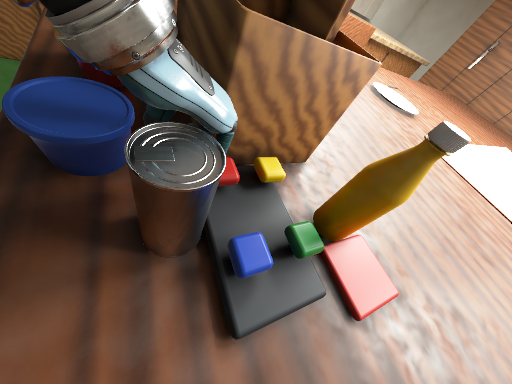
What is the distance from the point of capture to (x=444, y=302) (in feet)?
1.073

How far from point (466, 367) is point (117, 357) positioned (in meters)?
0.431

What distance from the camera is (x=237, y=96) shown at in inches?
9.17

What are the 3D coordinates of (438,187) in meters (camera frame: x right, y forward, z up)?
(0.554, 0.596, 0.014)

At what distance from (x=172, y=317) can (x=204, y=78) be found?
0.213 meters

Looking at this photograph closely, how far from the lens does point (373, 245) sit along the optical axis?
0.346 metres

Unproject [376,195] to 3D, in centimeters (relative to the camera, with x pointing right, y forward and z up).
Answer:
(14.2, 23.2, -0.4)

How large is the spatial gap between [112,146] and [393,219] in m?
0.503

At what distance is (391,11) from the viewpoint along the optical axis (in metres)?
3.368

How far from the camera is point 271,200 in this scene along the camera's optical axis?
302mm

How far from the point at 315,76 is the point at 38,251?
0.348 m

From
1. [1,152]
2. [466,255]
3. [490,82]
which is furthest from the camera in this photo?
[490,82]

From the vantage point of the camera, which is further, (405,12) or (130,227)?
(405,12)

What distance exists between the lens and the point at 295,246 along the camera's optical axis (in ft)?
0.787

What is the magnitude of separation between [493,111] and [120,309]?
344.2 cm

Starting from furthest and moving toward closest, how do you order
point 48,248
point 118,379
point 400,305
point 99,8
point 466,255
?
point 466,255 → point 400,305 → point 48,248 → point 118,379 → point 99,8

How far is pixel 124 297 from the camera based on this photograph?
18.4 centimetres

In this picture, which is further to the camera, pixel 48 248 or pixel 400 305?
pixel 400 305

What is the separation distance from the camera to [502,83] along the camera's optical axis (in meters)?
2.043

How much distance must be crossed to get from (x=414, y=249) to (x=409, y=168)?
261 millimetres

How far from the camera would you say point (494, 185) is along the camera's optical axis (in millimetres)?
798

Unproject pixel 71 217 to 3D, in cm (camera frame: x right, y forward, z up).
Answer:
(-19.4, 20.7, -2.7)

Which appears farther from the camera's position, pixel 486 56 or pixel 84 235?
pixel 486 56
